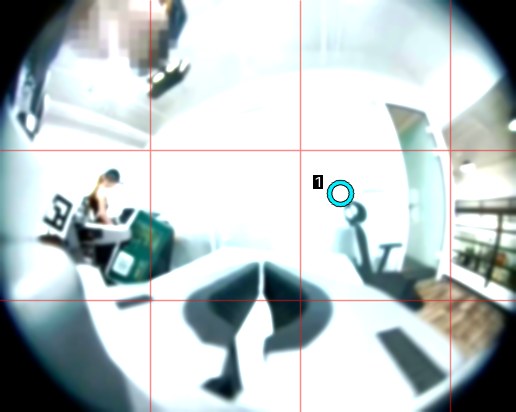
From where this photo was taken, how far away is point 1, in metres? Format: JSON {"estimate_m": 1.01}
